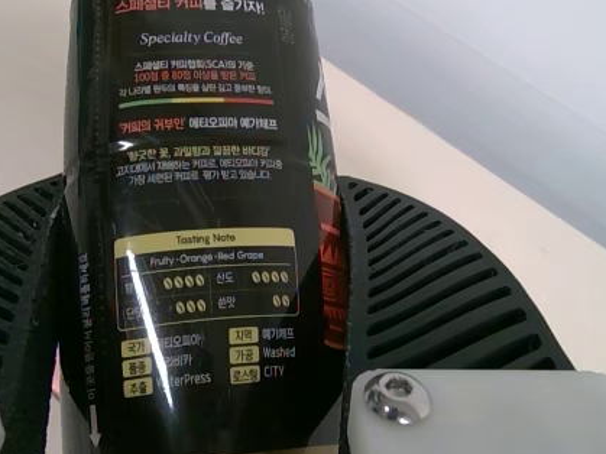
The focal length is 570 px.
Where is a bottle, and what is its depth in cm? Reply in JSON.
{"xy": [201, 336], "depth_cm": 9.0}
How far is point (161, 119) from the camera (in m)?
0.101
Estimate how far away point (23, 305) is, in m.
0.084
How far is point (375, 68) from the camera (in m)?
0.397
